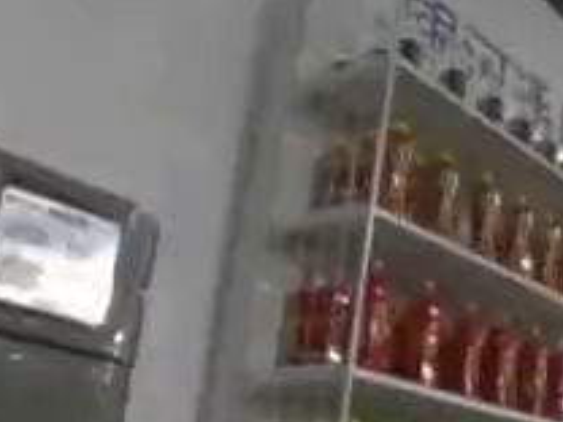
Which is farther from the spot the photo was taken from, point 179,55 or point 82,388? Answer in a sentence.
Answer: That's point 179,55.
Which is farther from the spot the photo was taken from, point 226,163 or point 4,258? Answer in a sentence.
Answer: That's point 226,163.
Which is farther from the spot the photo was taken from, point 263,12 or point 307,377? Answer in a sentence.
Answer: That's point 263,12.
Please estimate how far point 82,388 lies from point 307,377. Tell me briefly.
Answer: Straight line: 0.97 m.
Check whether the distance from the camera to point 496,339 exceeds 3.6 m. True or false?
Answer: False
